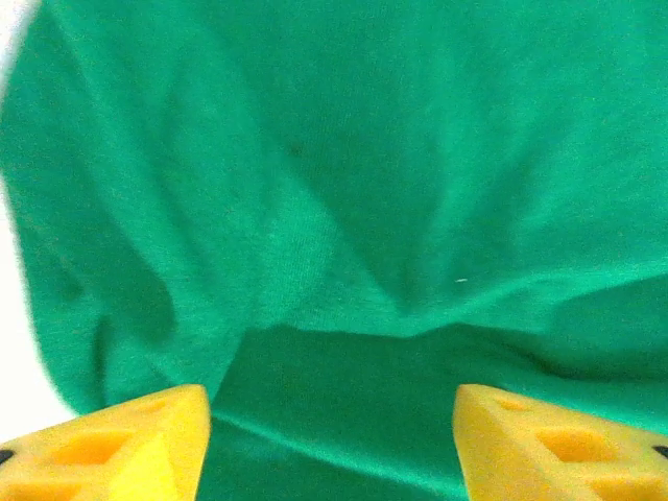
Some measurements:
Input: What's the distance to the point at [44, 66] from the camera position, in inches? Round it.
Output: About 4 in
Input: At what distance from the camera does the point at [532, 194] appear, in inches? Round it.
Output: About 4 in
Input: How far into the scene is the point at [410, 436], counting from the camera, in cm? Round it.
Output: About 11 cm
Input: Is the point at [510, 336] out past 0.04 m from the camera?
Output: Yes
